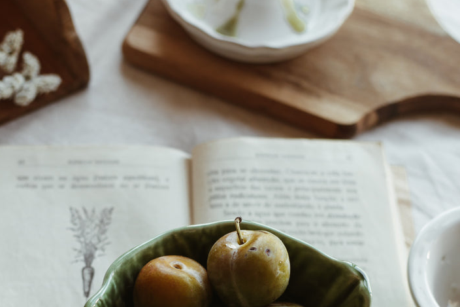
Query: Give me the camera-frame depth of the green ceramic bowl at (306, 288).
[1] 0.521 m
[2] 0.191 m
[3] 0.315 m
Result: 1
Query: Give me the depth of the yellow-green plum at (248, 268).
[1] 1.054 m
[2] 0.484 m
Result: 2
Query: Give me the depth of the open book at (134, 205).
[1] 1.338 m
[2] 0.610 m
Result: 2
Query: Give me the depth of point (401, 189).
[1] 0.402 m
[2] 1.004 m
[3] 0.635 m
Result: 3
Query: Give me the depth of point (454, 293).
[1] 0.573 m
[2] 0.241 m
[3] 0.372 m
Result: 1
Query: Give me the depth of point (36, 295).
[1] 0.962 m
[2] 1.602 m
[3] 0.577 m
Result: 3
